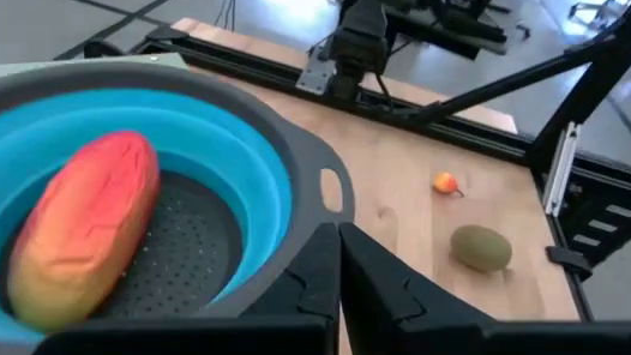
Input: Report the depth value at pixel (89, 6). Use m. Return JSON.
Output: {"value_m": 2.565}
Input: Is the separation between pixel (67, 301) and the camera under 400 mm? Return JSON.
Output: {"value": true}
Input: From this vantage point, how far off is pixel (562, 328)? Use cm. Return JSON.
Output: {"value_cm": 3.6}
